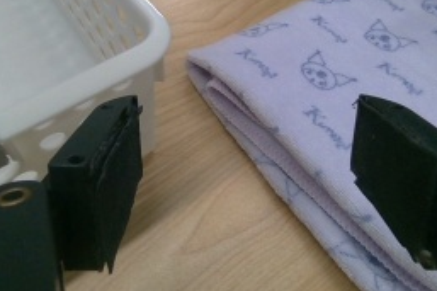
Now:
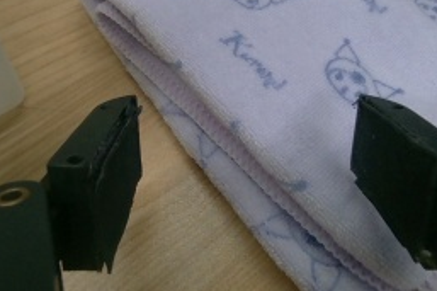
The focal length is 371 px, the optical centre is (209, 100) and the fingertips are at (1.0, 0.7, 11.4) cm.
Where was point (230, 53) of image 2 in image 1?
[311, 122]
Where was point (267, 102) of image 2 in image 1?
[340, 158]
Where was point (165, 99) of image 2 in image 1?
[259, 152]
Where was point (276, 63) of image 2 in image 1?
[343, 131]
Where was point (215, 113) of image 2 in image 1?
[303, 164]
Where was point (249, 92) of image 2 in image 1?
[326, 151]
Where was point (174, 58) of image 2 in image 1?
[272, 125]
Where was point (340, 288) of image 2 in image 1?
out of view
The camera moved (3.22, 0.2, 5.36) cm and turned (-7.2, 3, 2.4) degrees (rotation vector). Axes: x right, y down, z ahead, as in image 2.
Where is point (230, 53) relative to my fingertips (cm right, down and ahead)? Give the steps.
Match in image 1: (311, 122)
Lens distortion: small
With the camera's turn undone = (311, 122) rotated by (7.2, -3, -2.4) degrees = (290, 71)
Shift in x = 290 - 230 = 60 px
Pixels from centre = 290 - 209 = 81 px
Depth = (focal length * move right - pixels from centre * move ahead) / shift = (371 * 3.22 - 81 * 5.36) / 60 = (1194.62 - 434.16) / 60 = 760.46 / 60 = 12.7 cm
Right of the camera = (x - centre x) * depth / focal length = (230 - 209) * 12.7 / 371 = 0.7 cm
Down from the camera = (y - centre y) * depth / focal length = (53 - 100) * 12.7 / 371 = -1.6 cm
From the fingertips = (right, down, depth) - fingertips = (0.7, -1.6, 12.7) - (1.0, 0.7, 11.4) = (-0.3, -2.3, 1.3) cm
Between the fingers? no
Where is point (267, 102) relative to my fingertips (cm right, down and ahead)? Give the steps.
Match in image 1: (340, 158)
Lens distortion: small
With the camera's turn undone = (340, 158) rotated by (7.2, -3, -2.4) degrees = (319, 105)
Shift in x = 319 - 267 = 52 px
Pixels from centre = 319 - 209 = 110 px
Depth = (focal length * move right - pixels from centre * move ahead) / shift = (371 * 3.22 - 110 * 5.36) / 52 = (1194.62 - 589.6) / 52 = 605.02 / 52 = 11.6 cm
Right of the camera = (x - centre x) * depth / focal length = (267 - 209) * 11.6 / 371 = 1.8 cm
Down from the camera = (y - centre y) * depth / focal length = (102 - 100) * 11.6 / 371 = 0.1 cm
From the fingertips = (right, down, depth) - fingertips = (1.8, 0.1, 11.6) - (1.0, 0.7, 11.4) = (0.8, -0.6, 0.2) cm
Between the fingers? yes
